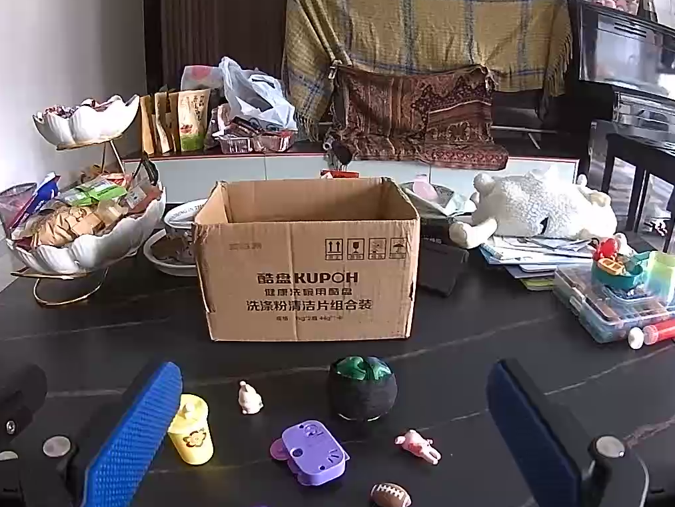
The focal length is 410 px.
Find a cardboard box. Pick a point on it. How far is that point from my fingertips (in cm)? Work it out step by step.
Where the fingertips would meet: pixel (337, 355), depth ≈ 12.9 cm
Cardboard box: pixel (306, 257), depth ≈ 41.3 cm
Forward = object depth - fingertip depth = 41.3 - 12.9 = 28.4 cm
Right of the fingertips ≈ -2.9 cm
Down from the fingertips ≈ -2.1 cm
Distance = √(forward² + right² + down²) = √(28.4² + (-2.9)² + (-2.1)²) = 28.6 cm
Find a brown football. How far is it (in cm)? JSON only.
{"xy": [388, 495], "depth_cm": 26.1}
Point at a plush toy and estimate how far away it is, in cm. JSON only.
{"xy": [529, 203], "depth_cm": 61.0}
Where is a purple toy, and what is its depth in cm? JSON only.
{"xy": [314, 456], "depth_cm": 28.9}
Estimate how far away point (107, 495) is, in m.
0.068
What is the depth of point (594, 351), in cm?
41.3
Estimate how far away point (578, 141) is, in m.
1.502
